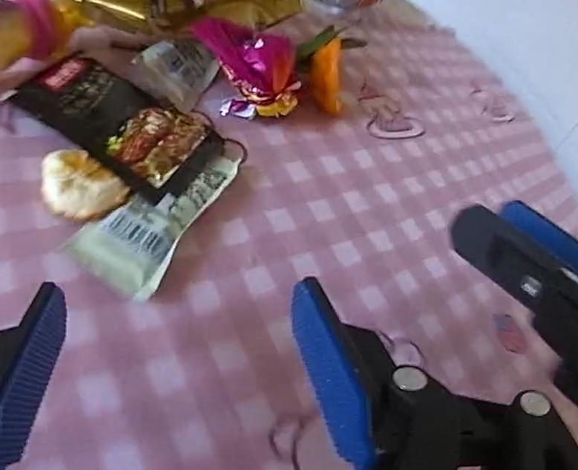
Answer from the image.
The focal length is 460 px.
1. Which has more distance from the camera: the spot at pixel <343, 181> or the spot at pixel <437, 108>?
the spot at pixel <437, 108>
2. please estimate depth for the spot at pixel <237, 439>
roughly 14.5 cm
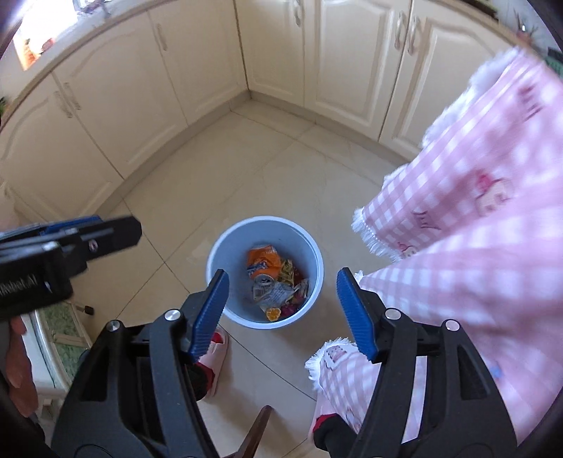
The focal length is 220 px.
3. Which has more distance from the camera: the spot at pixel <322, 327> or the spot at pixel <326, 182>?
the spot at pixel <326, 182>
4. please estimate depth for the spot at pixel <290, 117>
roughly 109.7 cm
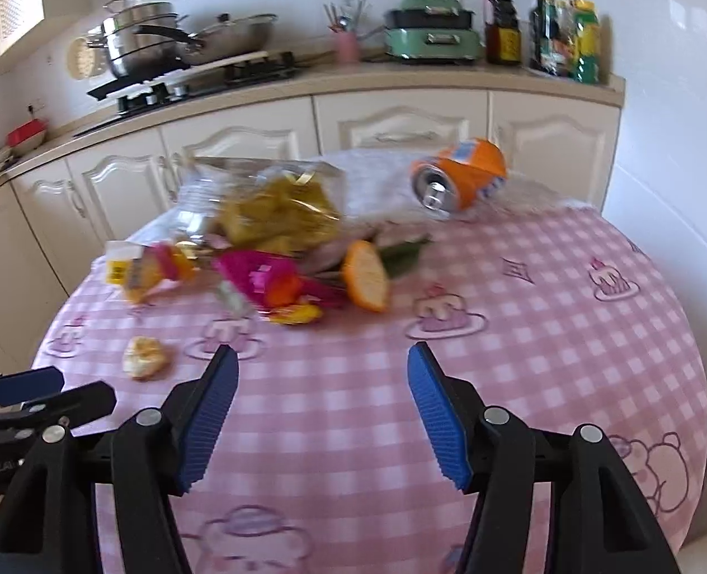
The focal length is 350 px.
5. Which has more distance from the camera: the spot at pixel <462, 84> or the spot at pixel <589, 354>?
the spot at pixel <462, 84>
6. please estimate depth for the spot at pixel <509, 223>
roughly 30.3 cm
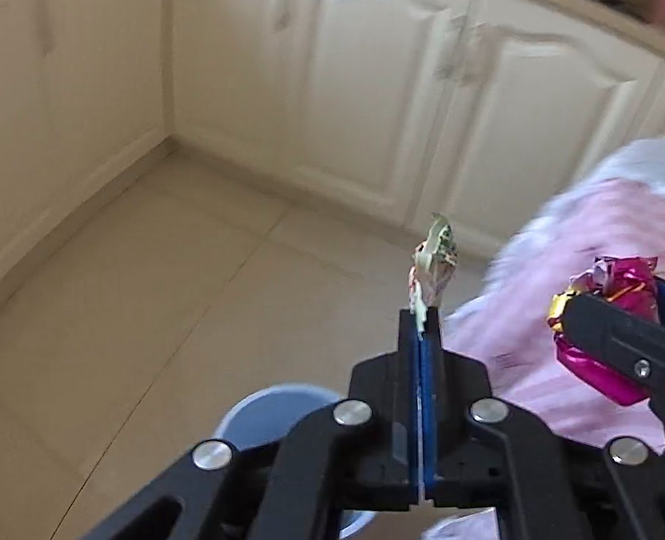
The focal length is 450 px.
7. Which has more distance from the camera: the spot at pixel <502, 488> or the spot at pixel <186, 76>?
the spot at pixel <186, 76>
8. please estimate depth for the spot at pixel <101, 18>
roughly 84.9 cm
